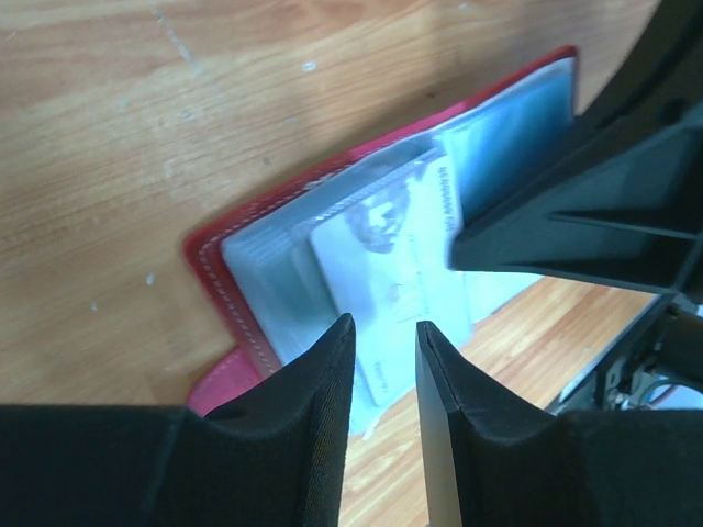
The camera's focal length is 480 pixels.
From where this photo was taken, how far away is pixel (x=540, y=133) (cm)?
17.9 cm

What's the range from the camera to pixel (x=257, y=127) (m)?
0.138 m

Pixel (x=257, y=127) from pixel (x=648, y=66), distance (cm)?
12.3 cm

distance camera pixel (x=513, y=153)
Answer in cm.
17.5 cm

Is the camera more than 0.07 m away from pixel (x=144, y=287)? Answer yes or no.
yes

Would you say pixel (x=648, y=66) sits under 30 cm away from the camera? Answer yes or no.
yes

